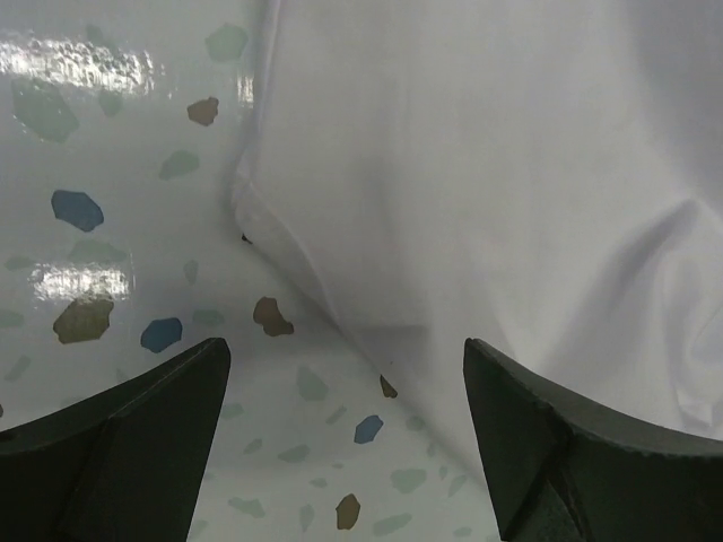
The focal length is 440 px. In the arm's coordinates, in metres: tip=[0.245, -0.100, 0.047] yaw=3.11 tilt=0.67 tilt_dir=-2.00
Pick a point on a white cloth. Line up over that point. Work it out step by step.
White cloth: pixel (490, 169)
Where the gripper would land: (322, 314)
Gap right in the picture ≈ 0.074 m
Gap up in the picture ≈ 0.059 m
Picture right, in the arm's axes = (cos(yaw), sin(yaw)) = (cos(3.11), sin(3.11)) = (-1.000, 0.032)
Picture up, in the arm's axes = (-sin(yaw), cos(yaw)) = (-0.032, -1.000)
Move = gap right * picture right + gap up * picture up = 0.074 * (-1.000, 0.032) + 0.059 * (-0.032, -1.000) = (-0.076, -0.057) m
Goal = tip + move = (0.245, -0.100) + (-0.076, -0.057) = (0.169, -0.157) m
Distance to move = sqrt((-0.076)^2 + (-0.057)^2) = 0.095 m
Lined up to begin with (within 0.02 m)? 0.095 >= 0.02, so no
